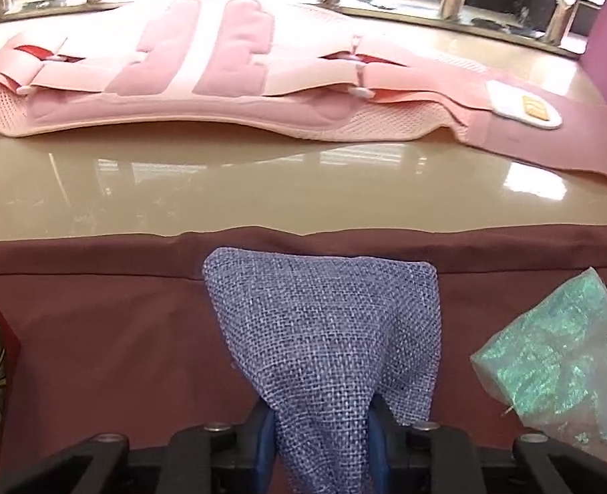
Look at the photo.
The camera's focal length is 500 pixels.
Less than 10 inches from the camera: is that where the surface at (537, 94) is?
No
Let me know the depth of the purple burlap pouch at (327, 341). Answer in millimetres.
Roughly 139 millimetres
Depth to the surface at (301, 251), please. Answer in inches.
Roughly 10.0 inches
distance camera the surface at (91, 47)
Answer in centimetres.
Roughly 40.1 centimetres
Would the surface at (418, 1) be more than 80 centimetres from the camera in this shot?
No
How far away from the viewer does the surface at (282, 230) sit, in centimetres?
Roughly 28.2 centimetres
